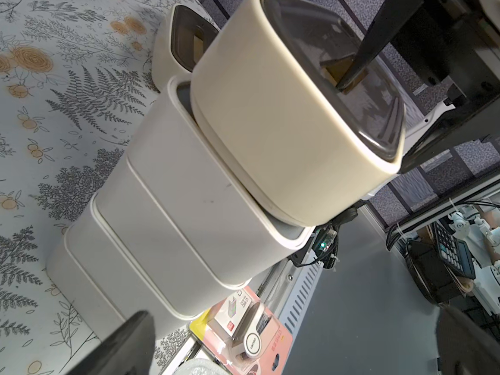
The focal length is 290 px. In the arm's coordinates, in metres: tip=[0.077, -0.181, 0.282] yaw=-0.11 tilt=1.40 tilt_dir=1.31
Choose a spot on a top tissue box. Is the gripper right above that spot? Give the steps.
Top tissue box: pixel (276, 132)
Spot straight below the gripper: below the picture
Error right in the picture ≈ -0.019 m
Error up in the picture ≈ 0.070 m
Picture right, in the arm's axes = (cos(yaw), sin(yaw)) = (cos(-0.11), sin(-0.11)) = (0.994, -0.110)
Picture up, in the arm's axes = (-sin(yaw), cos(yaw)) = (0.110, 0.994)
Move = error right × picture right + error up × picture up = -0.019 × (0.994, -0.110) + 0.070 × (0.110, 0.994) = (-0.011, 0.072) m
New position = tip + move = (0.077, -0.181) + (-0.011, 0.072) = (0.066, -0.109) m
Length of the move = √((-0.011)² + 0.072²) = 0.073 m
Lined up (within 0.02 m)? 0.073 ≥ 0.02, so no
